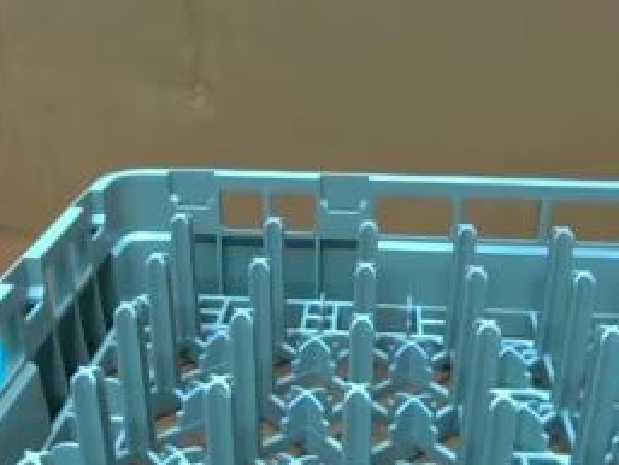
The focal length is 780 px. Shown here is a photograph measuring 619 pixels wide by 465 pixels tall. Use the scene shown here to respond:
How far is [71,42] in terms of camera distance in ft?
1.956

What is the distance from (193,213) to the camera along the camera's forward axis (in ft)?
1.613

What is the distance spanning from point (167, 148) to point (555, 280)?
31.9cm

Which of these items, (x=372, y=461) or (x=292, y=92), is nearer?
(x=372, y=461)

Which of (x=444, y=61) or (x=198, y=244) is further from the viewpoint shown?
(x=444, y=61)

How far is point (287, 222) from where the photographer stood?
0.514m

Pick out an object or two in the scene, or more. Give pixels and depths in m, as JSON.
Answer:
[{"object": "plain brown cardboard backdrop", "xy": [242, 6], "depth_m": 0.573}]

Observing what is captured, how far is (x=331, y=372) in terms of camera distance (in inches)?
16.86

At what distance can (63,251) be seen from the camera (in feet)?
1.340

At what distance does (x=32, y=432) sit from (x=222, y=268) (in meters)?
0.176

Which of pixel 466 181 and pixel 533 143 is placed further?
pixel 533 143

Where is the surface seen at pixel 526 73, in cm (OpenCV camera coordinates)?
(15.5, -11.4, 57.1)

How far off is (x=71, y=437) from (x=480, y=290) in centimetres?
21.9

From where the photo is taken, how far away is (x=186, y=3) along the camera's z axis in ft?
1.894

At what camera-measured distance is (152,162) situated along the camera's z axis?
627mm

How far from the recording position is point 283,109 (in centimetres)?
60.0

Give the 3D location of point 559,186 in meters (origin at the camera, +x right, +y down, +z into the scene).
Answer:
(0.147, -0.027, 0.466)

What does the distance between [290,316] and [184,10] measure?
24.6cm
